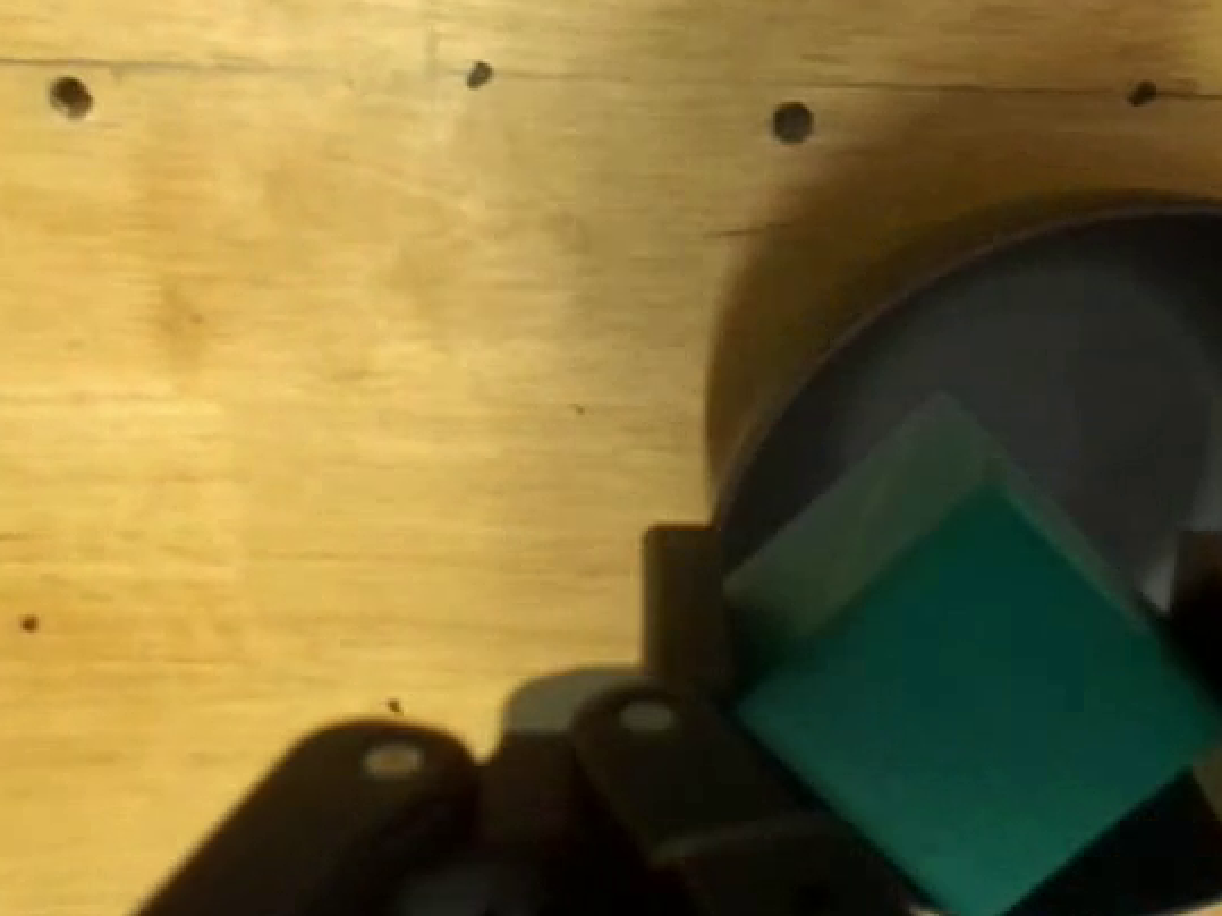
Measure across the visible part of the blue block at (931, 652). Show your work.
Real span ≈ 4.1 cm
Opposite edges: (803, 510), (1101, 840)
Apparent span = √((1101 − 803)² + (840 − 510)²) = 445 px
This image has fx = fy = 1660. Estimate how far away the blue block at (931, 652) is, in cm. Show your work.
Distance from the camera = focal length × real span / apparent span = 1660 × 4.1 / 445 = 15.3 cm
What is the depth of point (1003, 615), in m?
0.145
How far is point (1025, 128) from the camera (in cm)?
37.0
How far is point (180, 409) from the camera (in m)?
0.395
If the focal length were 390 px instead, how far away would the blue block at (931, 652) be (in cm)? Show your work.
Distance from the camera = focal length × real span / apparent span = 390 × 4.1 / 445 = 3.6 cm
